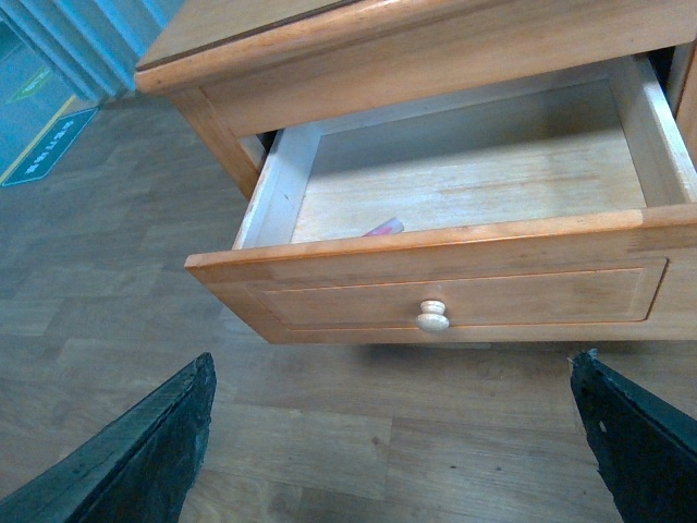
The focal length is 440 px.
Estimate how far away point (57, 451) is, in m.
0.824
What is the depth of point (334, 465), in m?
0.620
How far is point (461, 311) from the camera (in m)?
0.332
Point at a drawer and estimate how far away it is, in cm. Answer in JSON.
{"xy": [540, 193], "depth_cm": 39.4}
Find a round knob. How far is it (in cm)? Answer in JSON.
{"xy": [431, 320], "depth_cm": 31.3}
